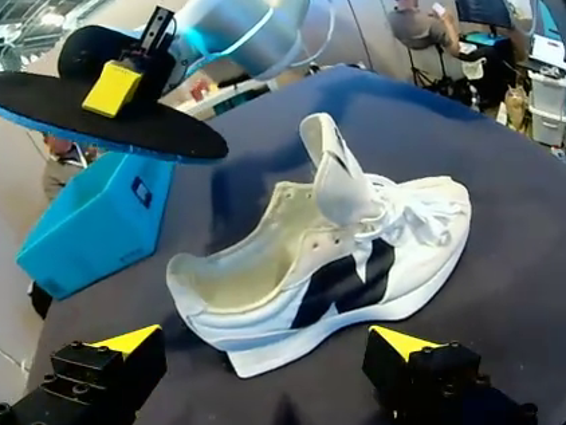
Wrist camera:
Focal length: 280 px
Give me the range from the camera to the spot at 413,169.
Its depth is about 36.7 cm.

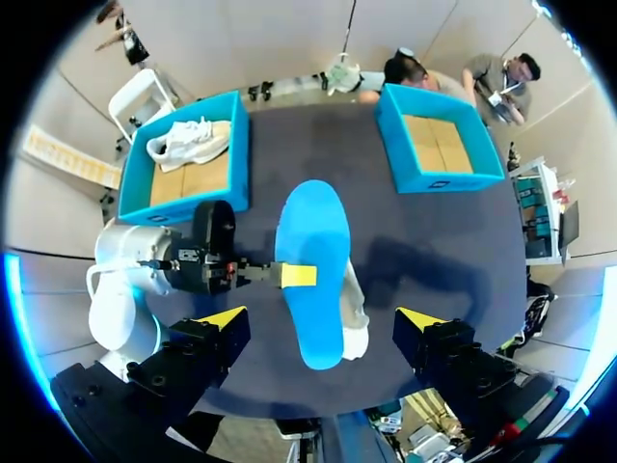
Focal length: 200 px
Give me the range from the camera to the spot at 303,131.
Its depth is about 54.3 cm.

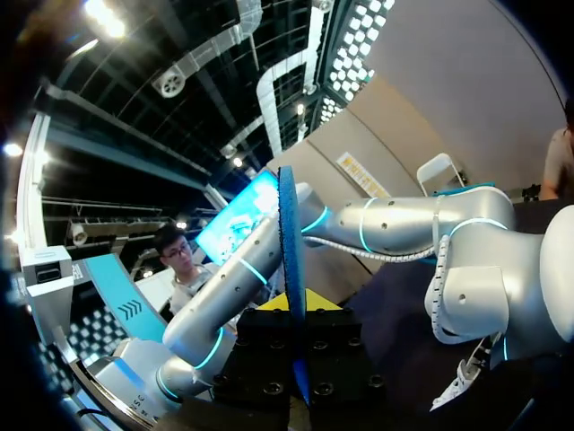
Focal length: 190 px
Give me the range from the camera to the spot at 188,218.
Its depth is about 690.8 cm.

